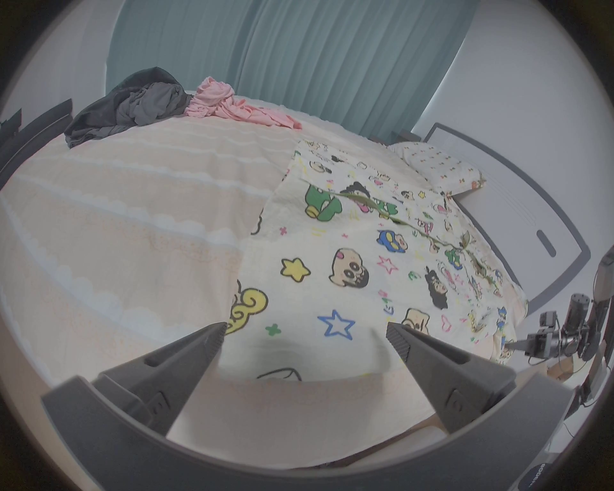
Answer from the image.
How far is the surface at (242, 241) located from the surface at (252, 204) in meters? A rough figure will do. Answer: 0.05 metres
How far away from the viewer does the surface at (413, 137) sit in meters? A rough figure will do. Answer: 1.20 metres
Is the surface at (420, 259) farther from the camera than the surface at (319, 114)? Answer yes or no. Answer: No
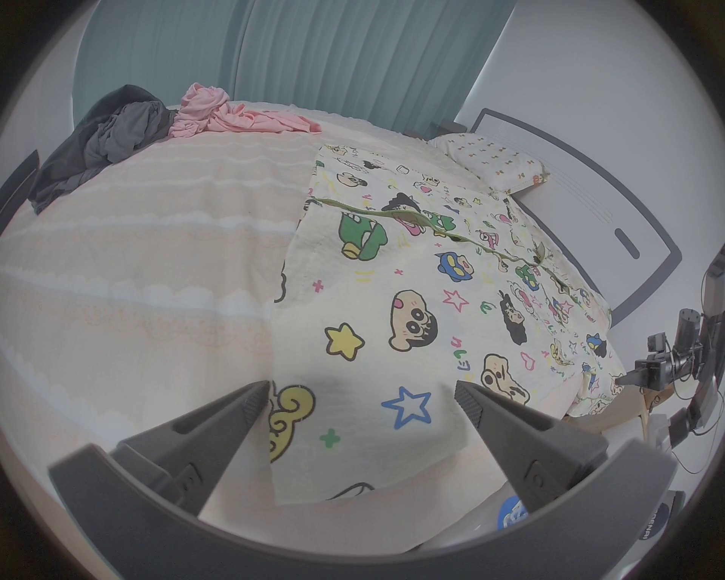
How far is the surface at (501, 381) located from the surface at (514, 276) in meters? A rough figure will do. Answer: 0.19 metres
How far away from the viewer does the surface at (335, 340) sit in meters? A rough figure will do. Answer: 0.10 metres
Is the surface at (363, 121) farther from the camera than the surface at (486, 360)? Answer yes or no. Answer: Yes
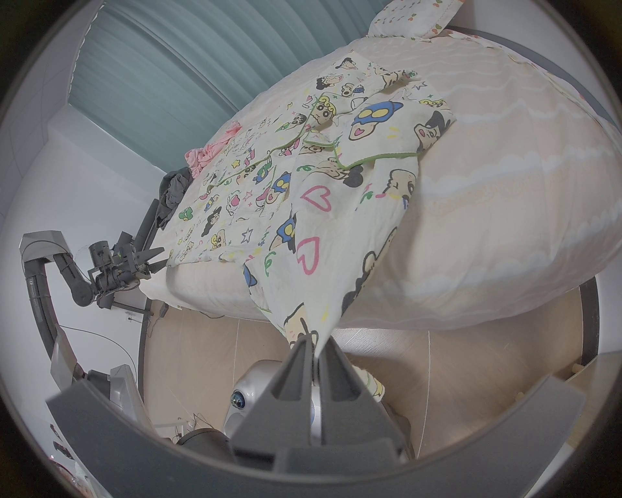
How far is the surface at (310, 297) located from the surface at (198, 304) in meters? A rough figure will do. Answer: 0.38 metres
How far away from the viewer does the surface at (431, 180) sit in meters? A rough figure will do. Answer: 0.11 metres
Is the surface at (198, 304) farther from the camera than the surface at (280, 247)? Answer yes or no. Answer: Yes
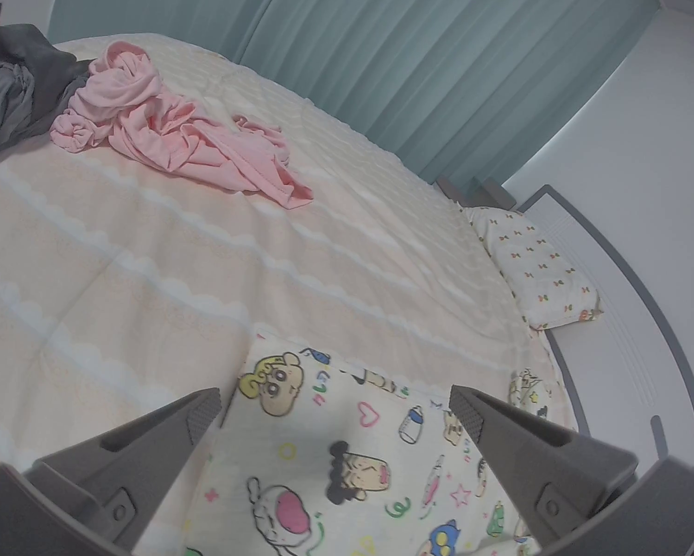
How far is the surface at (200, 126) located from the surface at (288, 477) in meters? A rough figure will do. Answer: 0.38 metres
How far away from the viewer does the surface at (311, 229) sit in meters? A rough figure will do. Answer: 0.30 metres
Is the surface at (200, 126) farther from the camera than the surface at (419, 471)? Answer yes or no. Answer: Yes
